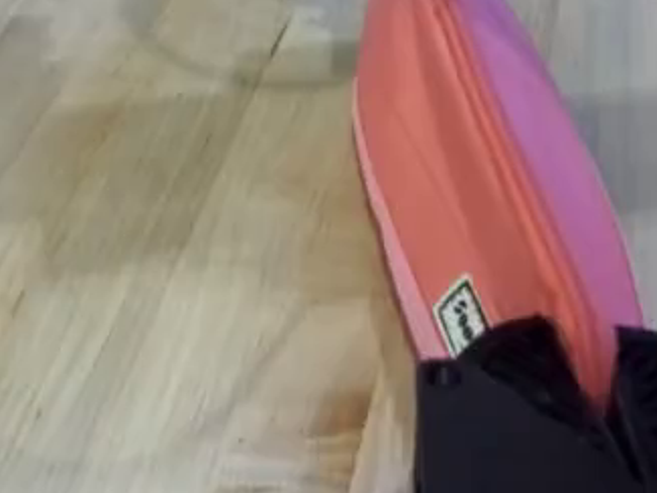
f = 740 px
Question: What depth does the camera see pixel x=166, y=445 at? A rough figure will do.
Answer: 11 inches

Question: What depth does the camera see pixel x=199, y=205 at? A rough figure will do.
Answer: 13 inches

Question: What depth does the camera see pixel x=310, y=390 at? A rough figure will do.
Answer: 11 inches

